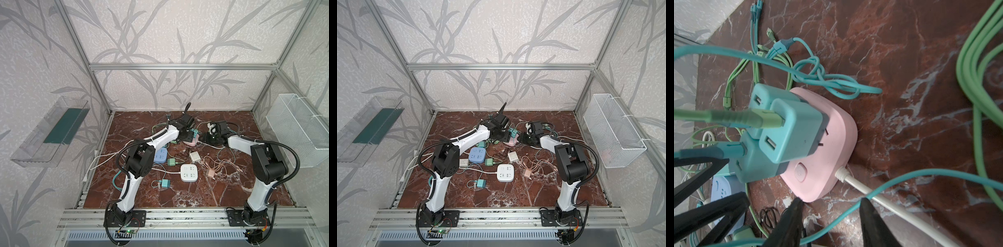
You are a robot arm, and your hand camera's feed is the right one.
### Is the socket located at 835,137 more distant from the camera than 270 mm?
nope

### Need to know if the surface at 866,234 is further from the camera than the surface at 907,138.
nope

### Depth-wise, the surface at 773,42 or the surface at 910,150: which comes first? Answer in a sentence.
Of the surface at 910,150 and the surface at 773,42, the one nearer the lens is the surface at 910,150.

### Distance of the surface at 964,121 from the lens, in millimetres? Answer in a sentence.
The camera is separated from the surface at 964,121 by 104 mm.

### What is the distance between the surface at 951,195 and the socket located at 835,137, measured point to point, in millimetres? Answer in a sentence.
The distance from the surface at 951,195 to the socket located at 835,137 is 93 mm.

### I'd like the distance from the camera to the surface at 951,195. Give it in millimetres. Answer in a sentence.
The range from the camera to the surface at 951,195 is 105 mm.

